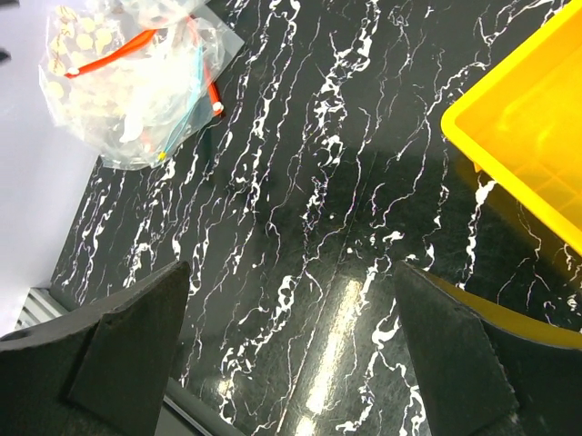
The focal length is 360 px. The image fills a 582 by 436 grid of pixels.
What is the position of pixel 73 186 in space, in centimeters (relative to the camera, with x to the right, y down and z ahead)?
(-47.0, -7.5, 74.9)

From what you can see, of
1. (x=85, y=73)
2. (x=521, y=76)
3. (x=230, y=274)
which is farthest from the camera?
(x=85, y=73)

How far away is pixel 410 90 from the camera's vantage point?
1.401 ft

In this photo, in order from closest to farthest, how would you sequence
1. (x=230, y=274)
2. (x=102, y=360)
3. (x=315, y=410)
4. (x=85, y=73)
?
(x=102, y=360) < (x=315, y=410) < (x=230, y=274) < (x=85, y=73)

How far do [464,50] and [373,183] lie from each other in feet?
0.600

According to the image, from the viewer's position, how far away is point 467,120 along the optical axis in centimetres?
34.3

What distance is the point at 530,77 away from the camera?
13.49 inches

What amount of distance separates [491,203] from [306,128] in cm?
25.1

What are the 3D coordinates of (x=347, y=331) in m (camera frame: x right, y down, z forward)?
(0.060, 0.124, 0.399)

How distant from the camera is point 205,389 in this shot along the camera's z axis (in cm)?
47.6

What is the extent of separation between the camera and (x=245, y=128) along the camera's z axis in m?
0.546

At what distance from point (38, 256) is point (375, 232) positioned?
71.5 centimetres

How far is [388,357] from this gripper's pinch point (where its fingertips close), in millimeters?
273

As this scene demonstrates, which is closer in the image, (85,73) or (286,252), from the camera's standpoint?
(286,252)

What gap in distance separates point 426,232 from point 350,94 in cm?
21.0

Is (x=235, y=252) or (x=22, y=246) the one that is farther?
(x=22, y=246)

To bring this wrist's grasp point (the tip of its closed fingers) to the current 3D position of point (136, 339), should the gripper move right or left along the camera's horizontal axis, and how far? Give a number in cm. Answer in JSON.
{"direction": "left", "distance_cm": 4.3}

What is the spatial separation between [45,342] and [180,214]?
20.86 inches

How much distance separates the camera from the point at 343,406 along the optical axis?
0.384m

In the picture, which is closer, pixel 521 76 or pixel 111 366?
pixel 111 366

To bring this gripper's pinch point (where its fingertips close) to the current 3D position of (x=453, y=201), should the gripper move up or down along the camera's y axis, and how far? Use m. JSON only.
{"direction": "up", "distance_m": 0.041}

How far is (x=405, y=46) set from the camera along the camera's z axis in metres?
0.444

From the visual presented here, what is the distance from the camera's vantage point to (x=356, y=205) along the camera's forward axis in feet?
1.404

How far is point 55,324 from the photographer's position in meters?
0.084

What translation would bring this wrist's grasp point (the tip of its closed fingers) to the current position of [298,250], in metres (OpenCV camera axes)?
(0.007, 0.017, 0.305)

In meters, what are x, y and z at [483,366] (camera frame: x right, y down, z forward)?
(0.043, 0.033, 0.079)

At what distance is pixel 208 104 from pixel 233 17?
171 millimetres
